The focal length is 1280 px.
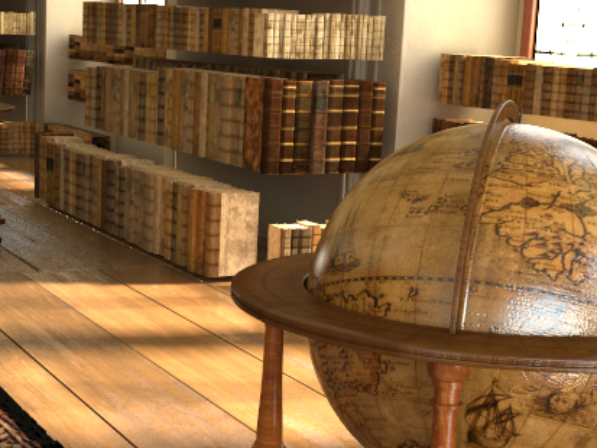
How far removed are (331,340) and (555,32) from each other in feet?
20.3

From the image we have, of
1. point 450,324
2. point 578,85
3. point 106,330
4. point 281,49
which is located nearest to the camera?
point 450,324

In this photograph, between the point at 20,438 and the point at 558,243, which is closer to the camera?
the point at 558,243

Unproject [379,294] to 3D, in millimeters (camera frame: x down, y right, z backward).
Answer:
(154, 176, -2818)

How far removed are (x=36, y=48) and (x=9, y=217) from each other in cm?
571

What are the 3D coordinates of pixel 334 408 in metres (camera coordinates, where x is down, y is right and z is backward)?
(0.44, 0.09, -3.07)

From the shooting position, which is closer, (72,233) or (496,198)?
(496,198)

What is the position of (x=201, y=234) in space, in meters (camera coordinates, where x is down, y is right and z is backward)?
(0.07, -0.62, -8.12)

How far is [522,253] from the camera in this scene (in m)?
2.73

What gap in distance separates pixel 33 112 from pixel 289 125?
841 cm

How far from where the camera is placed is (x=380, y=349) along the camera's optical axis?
8.54 feet

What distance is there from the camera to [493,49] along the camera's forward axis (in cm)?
876

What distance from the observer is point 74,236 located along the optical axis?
9.62 meters

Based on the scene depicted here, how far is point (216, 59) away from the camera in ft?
35.3

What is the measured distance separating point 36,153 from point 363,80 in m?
3.72

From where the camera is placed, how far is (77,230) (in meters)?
9.90

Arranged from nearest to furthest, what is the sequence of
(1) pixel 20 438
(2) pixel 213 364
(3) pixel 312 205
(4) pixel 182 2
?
(1) pixel 20 438 → (2) pixel 213 364 → (3) pixel 312 205 → (4) pixel 182 2

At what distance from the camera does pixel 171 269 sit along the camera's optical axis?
334 inches

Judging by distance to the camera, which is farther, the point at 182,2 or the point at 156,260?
the point at 182,2

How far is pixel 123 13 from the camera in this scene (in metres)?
10.2

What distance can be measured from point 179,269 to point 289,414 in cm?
323

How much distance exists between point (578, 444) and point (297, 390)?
3.01m

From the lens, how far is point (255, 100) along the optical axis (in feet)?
26.6
